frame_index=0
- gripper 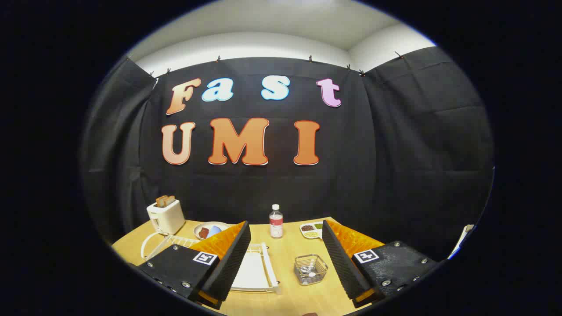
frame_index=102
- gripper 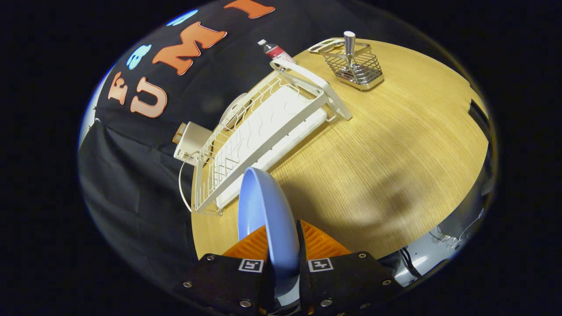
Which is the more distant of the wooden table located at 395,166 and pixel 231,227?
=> pixel 231,227
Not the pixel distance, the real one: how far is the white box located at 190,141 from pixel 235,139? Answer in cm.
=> 23
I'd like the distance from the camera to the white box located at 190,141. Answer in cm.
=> 48
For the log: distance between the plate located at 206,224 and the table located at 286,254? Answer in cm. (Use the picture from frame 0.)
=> 44
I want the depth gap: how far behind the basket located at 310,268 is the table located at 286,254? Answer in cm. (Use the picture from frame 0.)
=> 12
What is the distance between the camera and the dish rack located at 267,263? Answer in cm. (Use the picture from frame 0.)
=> 27
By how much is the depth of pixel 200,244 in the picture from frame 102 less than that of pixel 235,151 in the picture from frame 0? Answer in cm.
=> 39
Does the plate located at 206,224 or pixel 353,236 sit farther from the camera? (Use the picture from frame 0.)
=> plate located at 206,224
